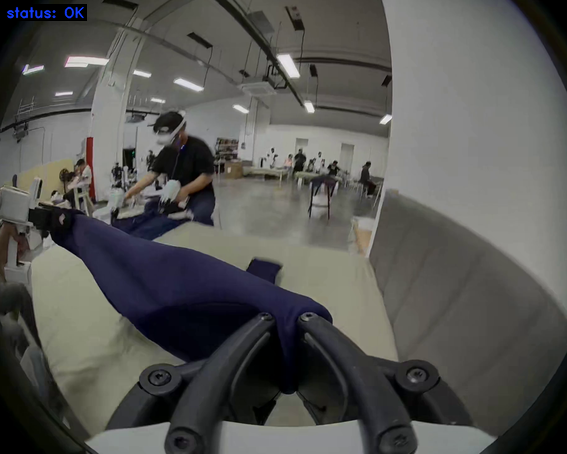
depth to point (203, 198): 128.8 centimeters
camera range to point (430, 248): 31.3 centimeters
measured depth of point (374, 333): 40.8 centimeters
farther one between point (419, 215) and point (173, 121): point (173, 121)
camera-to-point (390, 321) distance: 41.8 centimeters
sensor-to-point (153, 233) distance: 86.4 centimeters
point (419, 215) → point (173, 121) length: 153.0 centimeters
